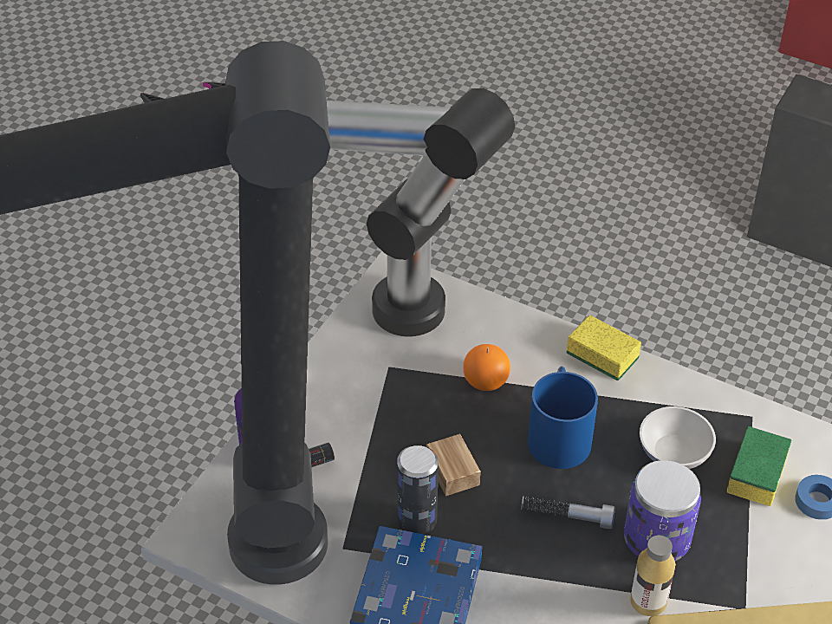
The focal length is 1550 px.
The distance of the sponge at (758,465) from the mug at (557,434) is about 0.3m.
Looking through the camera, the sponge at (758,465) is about 2.1m away.
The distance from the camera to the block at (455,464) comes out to 2.1m.
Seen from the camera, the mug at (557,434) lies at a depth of 2.1m.
